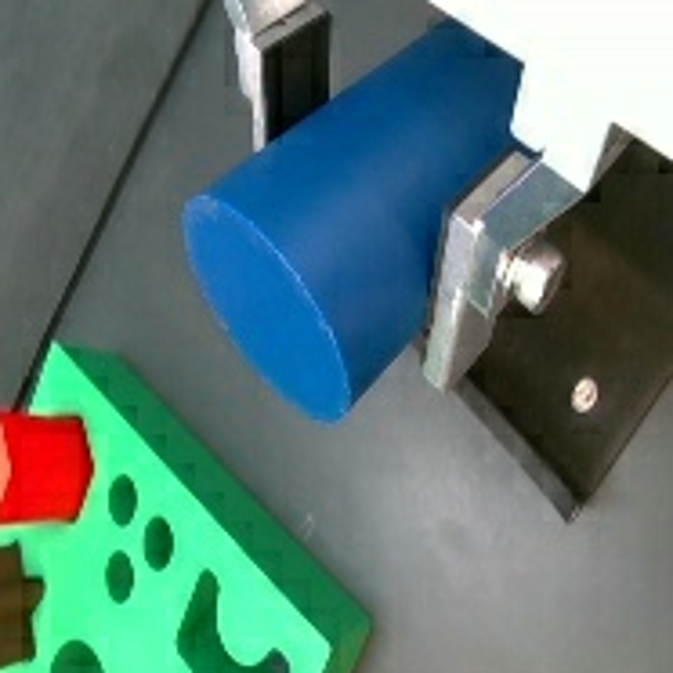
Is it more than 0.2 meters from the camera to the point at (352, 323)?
No.
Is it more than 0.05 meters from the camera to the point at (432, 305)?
Yes.
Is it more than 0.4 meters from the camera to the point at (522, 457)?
No.
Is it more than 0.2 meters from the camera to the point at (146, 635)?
Yes.
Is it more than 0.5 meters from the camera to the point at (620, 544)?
No.
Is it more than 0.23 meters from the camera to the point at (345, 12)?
Yes.
